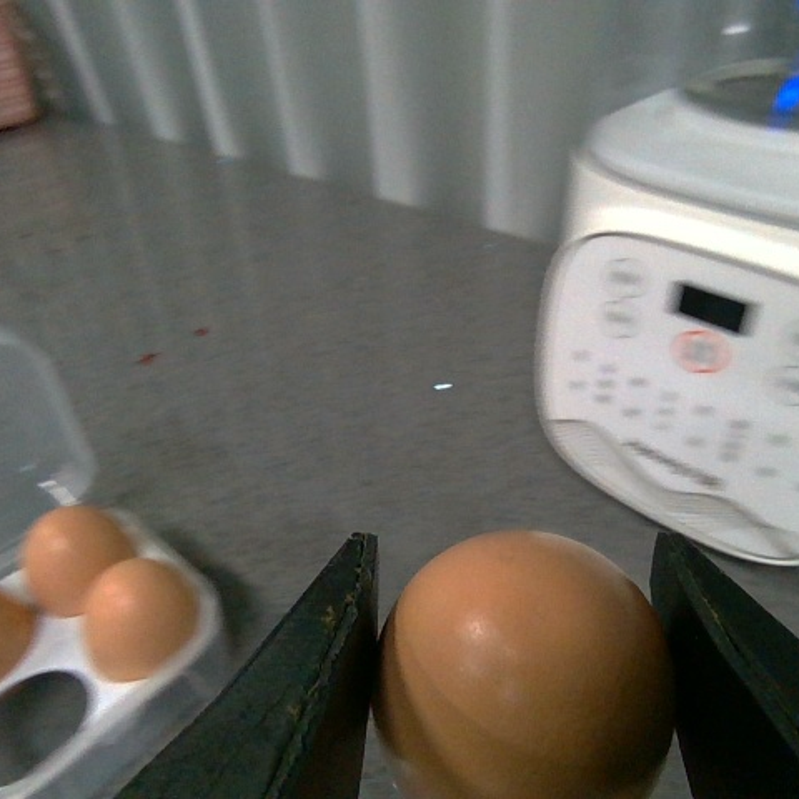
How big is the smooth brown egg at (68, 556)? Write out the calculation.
Actual size ~ 4.2 cm
Opposite edges: (33, 595), (107, 514)
Apparent size = sqrt((107 - 33)**2 + (595 - 514)**2) = 110 px
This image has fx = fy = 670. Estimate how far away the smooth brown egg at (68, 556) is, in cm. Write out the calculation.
Distance from the camera = focal length * actual size / apparent size = 670 * 4.2 / 110 = 25.6 cm
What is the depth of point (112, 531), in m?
0.28
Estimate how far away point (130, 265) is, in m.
0.62
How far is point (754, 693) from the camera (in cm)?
6.7
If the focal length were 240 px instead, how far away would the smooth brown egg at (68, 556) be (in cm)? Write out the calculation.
Distance from the camera = focal length * actual size / apparent size = 240 * 4.2 / 110 = 9.2 cm
